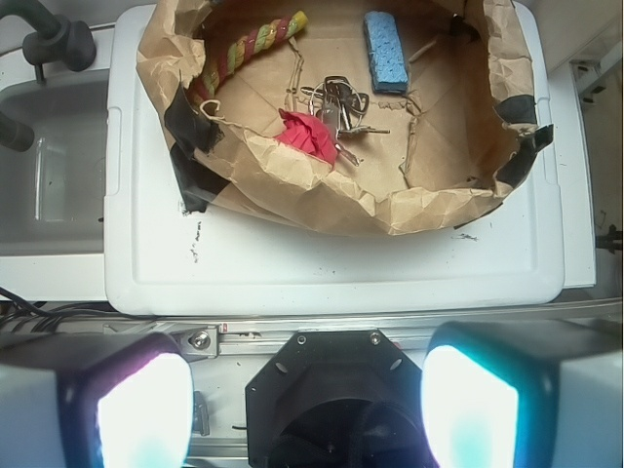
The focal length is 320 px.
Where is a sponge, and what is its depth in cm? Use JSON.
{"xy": [386, 51], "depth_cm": 27.2}
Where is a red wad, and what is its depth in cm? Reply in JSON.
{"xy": [310, 136], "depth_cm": 24.3}
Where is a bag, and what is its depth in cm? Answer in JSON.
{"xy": [322, 200], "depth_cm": 19.5}
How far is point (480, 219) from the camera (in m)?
0.283
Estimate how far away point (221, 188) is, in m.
0.227
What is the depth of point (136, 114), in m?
0.292
